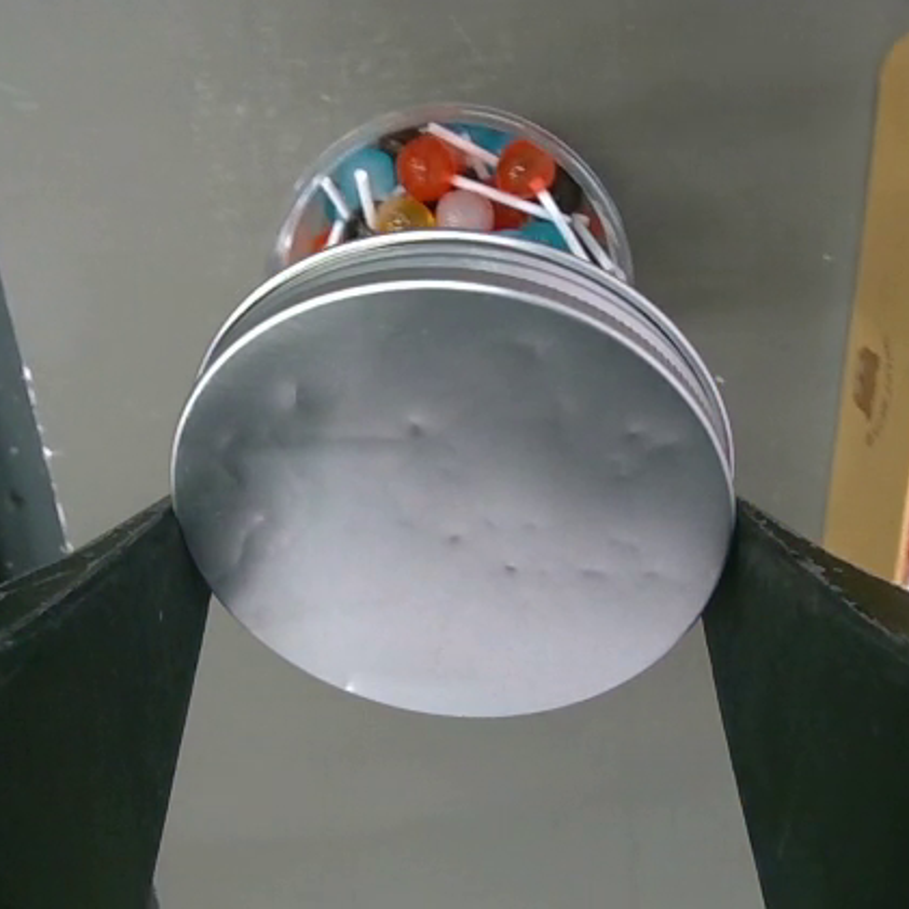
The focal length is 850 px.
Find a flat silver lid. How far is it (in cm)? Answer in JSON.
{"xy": [437, 456], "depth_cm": 11.4}
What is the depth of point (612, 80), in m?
0.229
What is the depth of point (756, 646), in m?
0.118
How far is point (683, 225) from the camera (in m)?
0.240
